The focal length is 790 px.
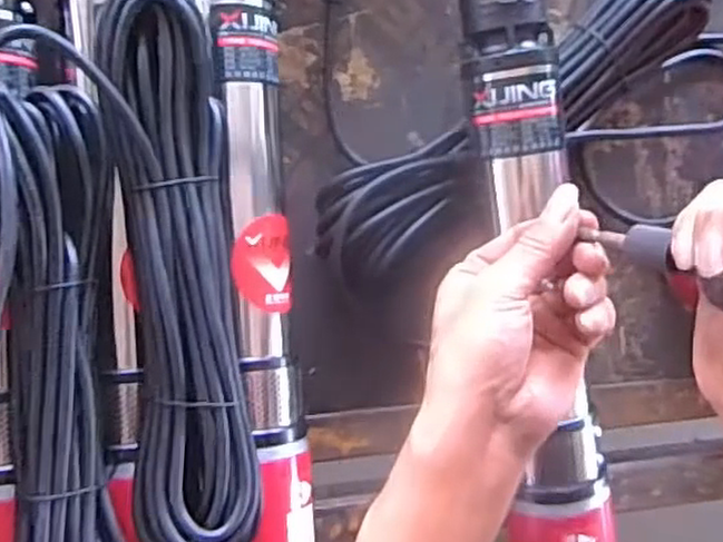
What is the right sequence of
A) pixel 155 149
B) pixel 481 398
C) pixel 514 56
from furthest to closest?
pixel 514 56
pixel 155 149
pixel 481 398

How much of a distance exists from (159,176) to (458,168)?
8.18 inches

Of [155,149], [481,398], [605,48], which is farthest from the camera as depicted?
[605,48]

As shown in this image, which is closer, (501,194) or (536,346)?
(536,346)

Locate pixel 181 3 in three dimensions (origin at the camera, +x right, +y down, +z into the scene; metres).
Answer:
(-0.103, -0.152, 0.452)

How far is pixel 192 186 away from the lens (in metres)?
0.467

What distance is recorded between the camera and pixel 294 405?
53.1cm

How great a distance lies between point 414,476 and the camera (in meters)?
0.369

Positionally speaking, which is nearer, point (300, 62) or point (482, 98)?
point (482, 98)

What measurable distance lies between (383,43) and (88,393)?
0.323 metres

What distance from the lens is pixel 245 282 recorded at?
0.504 meters

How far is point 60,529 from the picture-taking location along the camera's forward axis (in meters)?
0.434

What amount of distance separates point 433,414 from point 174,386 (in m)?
0.169

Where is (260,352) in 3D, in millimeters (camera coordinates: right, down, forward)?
(-67, 54, 521)

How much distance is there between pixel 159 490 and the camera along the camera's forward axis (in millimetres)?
455

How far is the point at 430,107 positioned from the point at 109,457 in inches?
13.22

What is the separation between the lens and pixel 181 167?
18.30 inches

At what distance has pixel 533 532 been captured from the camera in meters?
0.552

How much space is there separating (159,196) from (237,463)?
6.45 inches

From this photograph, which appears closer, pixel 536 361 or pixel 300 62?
pixel 536 361

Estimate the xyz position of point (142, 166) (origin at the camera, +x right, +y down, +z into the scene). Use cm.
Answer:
(-12.8, -6.1, 45.8)

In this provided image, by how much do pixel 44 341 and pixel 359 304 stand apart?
0.228 meters

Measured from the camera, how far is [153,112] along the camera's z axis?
459 mm
